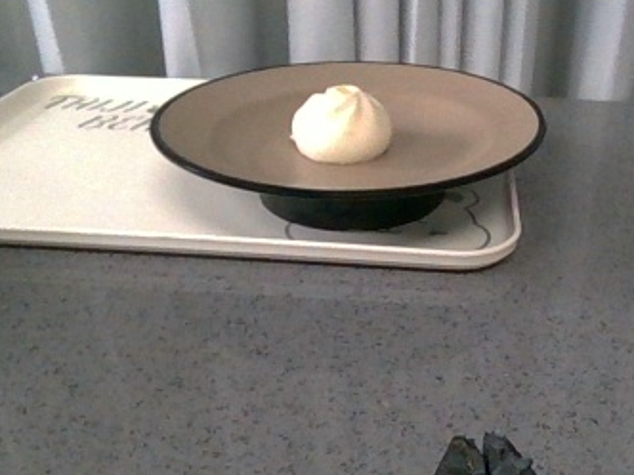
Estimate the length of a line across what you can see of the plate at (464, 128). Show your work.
Real size ≈ 20.2 cm
Opposite edges: (155, 144), (539, 144)
Size in pixels = 539 − 155 = 384 px
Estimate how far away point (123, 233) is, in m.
0.39
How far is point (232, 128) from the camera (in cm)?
46.5
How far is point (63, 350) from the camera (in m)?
0.33
